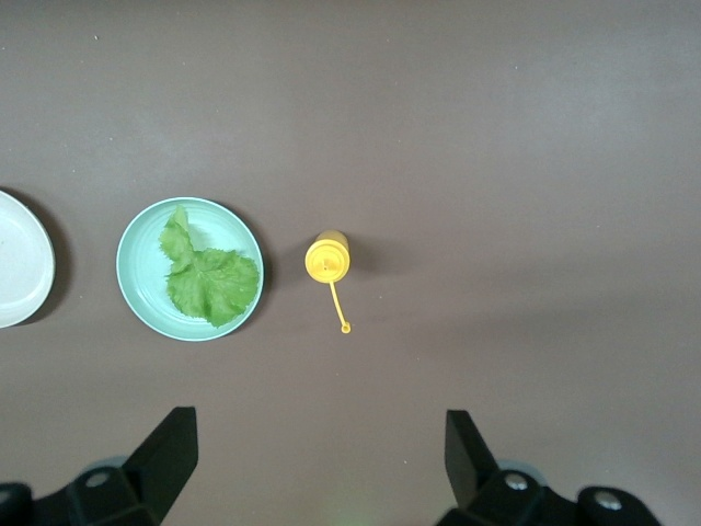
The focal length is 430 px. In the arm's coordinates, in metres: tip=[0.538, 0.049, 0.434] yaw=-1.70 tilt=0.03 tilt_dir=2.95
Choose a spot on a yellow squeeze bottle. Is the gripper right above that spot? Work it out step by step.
Yellow squeeze bottle: at (326, 260)
Spot straight below the gripper: (340, 280)
Error right in the picture: about -0.014 m
Error up in the picture: about 0.023 m
Picture right, in the arm's axes = (cos(yaw), sin(yaw)) = (cos(-1.70), sin(-1.70)) = (-0.129, -0.992)
Picture up, in the arm's axes = (-sin(yaw), cos(yaw)) = (0.992, -0.129)
Move = error right * picture right + error up * picture up = -0.014 * (-0.129, -0.992) + 0.023 * (0.992, -0.129) = (0.025, 0.011) m
Target = tip + move = (0.538, 0.049) + (0.025, 0.011) = (0.563, 0.060) m
Length of the move = sqrt(0.025^2 + 0.011^2) = 0.027 m
Lined up (within 0.02 m)? 0.027 >= 0.02, so no
